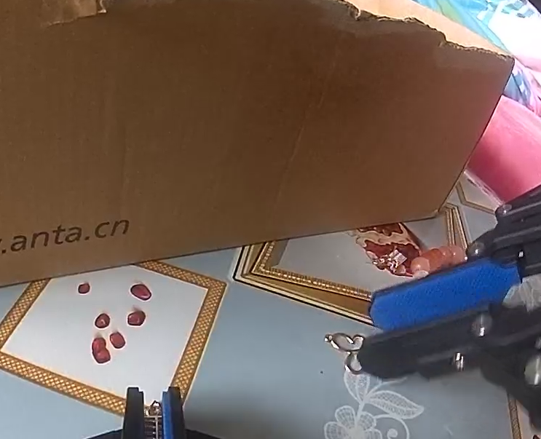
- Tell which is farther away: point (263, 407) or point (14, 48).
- Looks like point (263, 407).
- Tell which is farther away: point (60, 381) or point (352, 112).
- Looks like point (352, 112).
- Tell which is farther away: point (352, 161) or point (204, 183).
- Looks like point (352, 161).
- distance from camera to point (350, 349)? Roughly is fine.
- The camera is 17 centimeters from point (350, 349).
